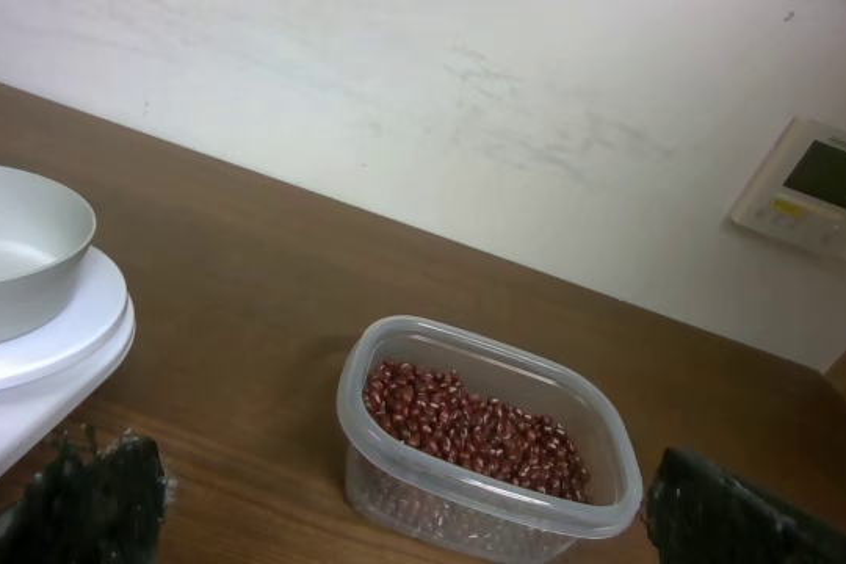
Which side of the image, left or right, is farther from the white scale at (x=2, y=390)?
Right
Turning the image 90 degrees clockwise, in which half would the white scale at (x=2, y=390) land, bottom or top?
Top
